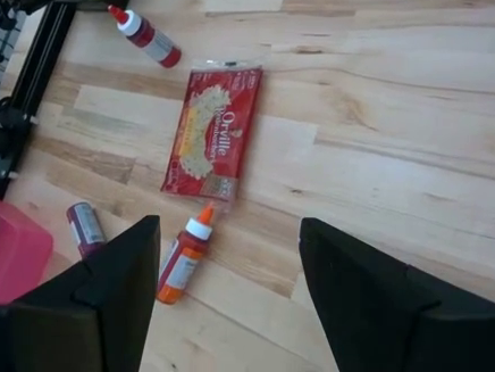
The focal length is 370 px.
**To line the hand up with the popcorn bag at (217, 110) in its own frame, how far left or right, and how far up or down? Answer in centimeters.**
1.3 right, then 3.5 down

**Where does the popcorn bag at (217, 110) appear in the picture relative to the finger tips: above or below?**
above

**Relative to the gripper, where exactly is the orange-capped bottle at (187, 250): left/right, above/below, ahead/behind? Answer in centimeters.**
2.1 left, then 16.6 down, then 24.5 forward

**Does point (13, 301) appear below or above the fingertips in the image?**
below

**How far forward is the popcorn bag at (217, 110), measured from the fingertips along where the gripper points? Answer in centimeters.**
34.2

